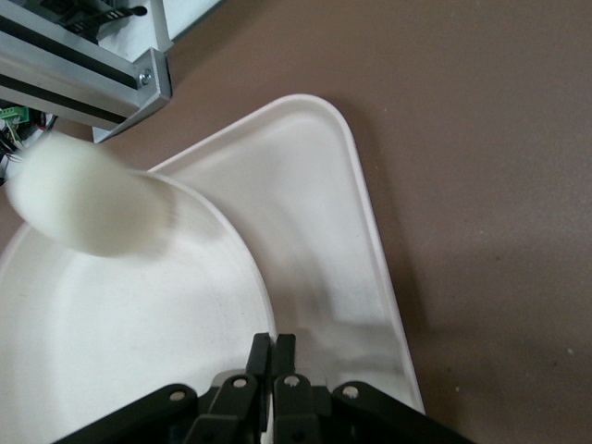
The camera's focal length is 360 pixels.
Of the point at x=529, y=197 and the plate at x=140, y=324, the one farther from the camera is the plate at x=140, y=324.
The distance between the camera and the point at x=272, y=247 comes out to 7.5 in.
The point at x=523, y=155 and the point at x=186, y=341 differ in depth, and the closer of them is the point at x=523, y=155.
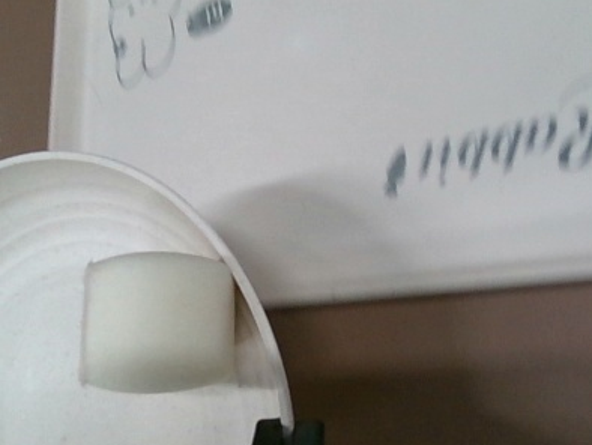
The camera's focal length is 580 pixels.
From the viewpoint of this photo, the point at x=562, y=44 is 7.2 in away.
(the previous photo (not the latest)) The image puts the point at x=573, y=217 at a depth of 5.1 in.
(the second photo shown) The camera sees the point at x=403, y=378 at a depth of 7.8 in.
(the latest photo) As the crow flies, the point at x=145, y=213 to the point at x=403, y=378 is 4.1 in.
